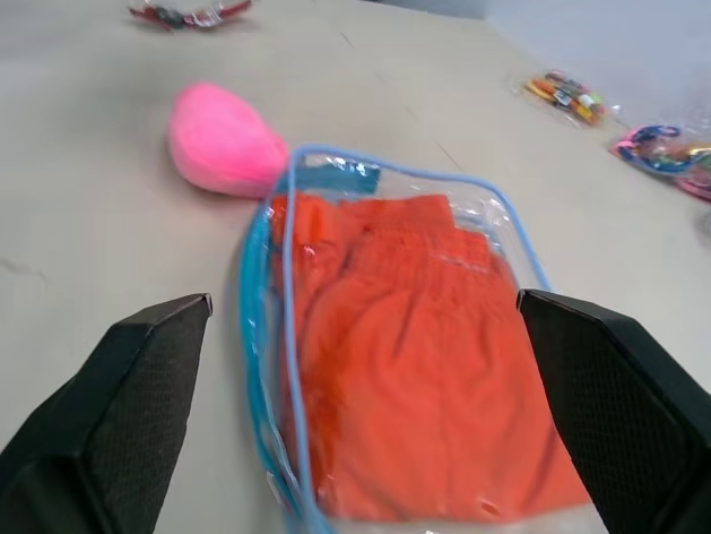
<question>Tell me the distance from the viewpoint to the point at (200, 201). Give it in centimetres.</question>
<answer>29.1 cm</answer>
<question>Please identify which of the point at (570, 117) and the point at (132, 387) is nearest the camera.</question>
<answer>The point at (132, 387)</answer>
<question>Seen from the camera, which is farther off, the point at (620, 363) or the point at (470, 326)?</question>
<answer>The point at (470, 326)</answer>
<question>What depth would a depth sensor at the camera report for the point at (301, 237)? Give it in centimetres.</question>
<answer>25.7 cm</answer>
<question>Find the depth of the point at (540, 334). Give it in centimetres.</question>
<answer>9.2 cm</answer>
